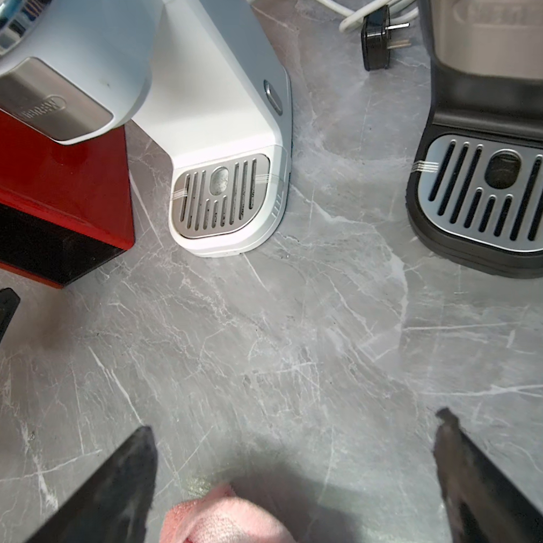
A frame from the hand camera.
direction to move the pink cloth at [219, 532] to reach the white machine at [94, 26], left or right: left
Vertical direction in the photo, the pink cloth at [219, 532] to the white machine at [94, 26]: up.
